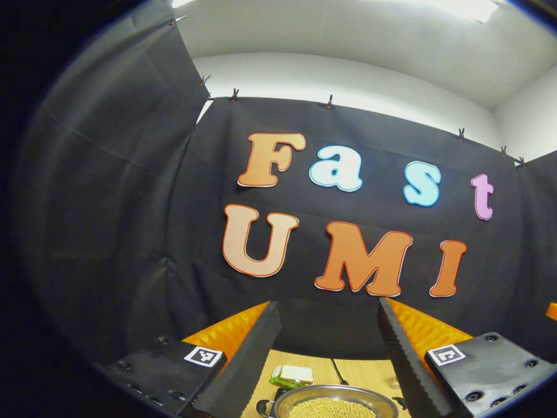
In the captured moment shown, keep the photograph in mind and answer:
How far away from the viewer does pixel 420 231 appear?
1.875ft

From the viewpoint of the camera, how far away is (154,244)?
2.413ft

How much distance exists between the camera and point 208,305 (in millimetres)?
682

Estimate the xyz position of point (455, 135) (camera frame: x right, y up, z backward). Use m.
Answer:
(0.764, 0.385, -0.632)

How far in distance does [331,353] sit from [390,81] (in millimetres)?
2291

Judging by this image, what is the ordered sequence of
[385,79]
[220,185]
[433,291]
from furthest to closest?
1. [385,79]
2. [220,185]
3. [433,291]

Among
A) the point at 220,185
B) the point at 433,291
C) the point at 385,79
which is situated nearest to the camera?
the point at 433,291

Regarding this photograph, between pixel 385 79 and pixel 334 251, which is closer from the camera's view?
pixel 334 251

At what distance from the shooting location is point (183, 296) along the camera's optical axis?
706 millimetres

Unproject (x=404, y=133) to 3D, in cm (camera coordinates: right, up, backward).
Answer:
(48.1, 34.6, -67.1)

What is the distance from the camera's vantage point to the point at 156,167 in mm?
762

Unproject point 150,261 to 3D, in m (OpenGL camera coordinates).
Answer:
(-0.542, -0.234, -0.725)

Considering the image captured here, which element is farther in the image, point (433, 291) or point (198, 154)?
point (198, 154)

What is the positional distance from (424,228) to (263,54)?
86.47 inches

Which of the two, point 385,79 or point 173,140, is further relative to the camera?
point 385,79

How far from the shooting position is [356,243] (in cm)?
59.3

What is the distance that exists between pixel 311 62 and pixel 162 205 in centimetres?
183.9

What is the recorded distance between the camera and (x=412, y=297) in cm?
52.5

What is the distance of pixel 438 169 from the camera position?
2.002 feet

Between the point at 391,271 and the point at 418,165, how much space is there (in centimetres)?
44.8

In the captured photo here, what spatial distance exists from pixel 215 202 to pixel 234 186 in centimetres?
9.3

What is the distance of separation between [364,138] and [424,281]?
24.55 inches

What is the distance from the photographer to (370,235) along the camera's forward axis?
0.601 metres
